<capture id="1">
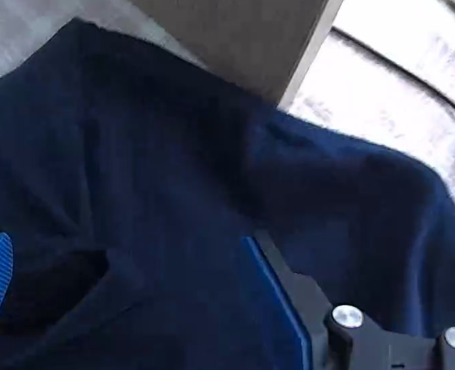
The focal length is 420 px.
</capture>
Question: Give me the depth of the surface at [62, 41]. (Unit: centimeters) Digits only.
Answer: 17.9

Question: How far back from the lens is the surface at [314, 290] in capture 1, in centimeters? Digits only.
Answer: 9.1

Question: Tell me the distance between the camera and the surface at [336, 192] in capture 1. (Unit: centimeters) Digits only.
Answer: 17.2

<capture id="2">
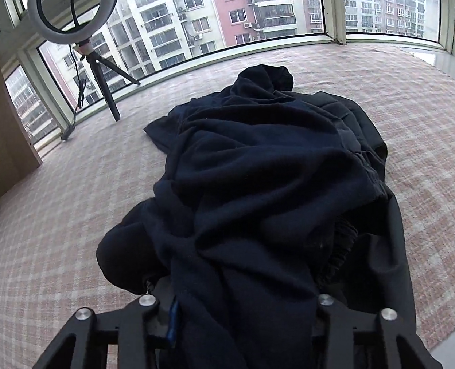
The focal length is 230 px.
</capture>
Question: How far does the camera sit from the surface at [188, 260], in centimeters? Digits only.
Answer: 8.7

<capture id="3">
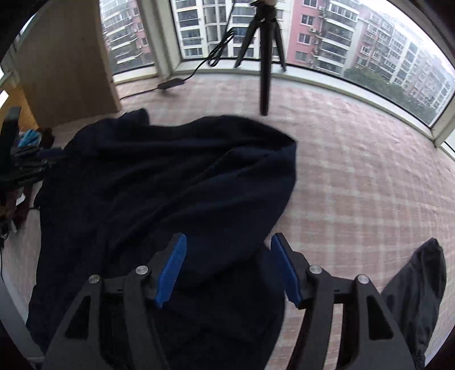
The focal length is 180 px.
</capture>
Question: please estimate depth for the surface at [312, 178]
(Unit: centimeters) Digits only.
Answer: 23.4

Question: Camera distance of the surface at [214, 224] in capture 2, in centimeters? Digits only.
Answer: 9.0

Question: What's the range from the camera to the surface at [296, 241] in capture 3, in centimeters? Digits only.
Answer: 20.0

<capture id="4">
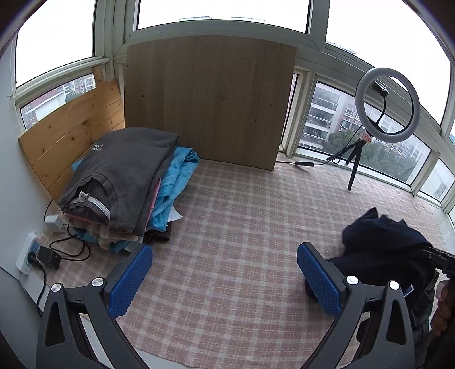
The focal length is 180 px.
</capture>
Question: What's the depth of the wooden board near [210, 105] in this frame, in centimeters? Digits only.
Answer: 46.4

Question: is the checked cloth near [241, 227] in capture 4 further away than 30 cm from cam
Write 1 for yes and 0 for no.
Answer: 1

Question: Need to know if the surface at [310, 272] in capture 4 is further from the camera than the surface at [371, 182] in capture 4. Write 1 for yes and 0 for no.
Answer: 0

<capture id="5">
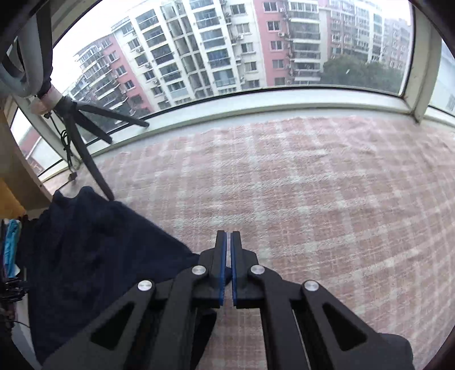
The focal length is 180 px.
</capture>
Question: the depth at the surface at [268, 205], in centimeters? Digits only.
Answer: 18.1

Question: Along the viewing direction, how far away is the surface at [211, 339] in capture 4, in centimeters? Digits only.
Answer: 21.3

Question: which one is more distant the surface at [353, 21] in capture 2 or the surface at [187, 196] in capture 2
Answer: surface at [353, 21] in capture 2

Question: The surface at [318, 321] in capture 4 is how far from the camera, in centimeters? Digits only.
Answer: 22.9

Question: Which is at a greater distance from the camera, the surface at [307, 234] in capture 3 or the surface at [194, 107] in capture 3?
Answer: surface at [194, 107] in capture 3

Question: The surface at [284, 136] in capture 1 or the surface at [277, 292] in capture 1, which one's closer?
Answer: surface at [277, 292] in capture 1

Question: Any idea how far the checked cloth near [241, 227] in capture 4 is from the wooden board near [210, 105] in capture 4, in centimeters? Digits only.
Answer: 34.9

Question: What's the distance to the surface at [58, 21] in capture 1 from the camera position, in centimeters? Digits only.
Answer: 18.8

